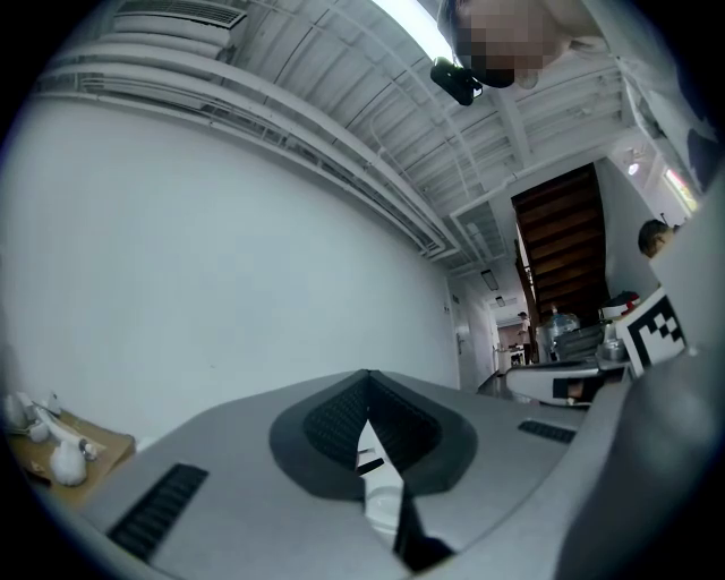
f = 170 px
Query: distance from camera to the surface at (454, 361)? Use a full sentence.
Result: Relative to the camera, the surface at (454, 361) sits at a depth of 7.2 feet.
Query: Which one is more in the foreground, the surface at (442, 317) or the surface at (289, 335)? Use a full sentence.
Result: Between the surface at (442, 317) and the surface at (289, 335), the one that comes first in depth is the surface at (289, 335).
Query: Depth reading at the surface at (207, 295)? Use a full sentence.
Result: The photo places the surface at (207, 295) at a depth of 2.1 feet.
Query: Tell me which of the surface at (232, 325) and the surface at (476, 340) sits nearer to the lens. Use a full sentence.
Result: Between the surface at (476, 340) and the surface at (232, 325), the nearer to the camera turns out to be the surface at (232, 325).
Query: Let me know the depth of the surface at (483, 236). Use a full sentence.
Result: The camera sees the surface at (483, 236) at a depth of 7.7 feet.
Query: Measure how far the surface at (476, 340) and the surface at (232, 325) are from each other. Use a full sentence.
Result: Taking depth into account, the surface at (476, 340) and the surface at (232, 325) are 13.6 feet apart.
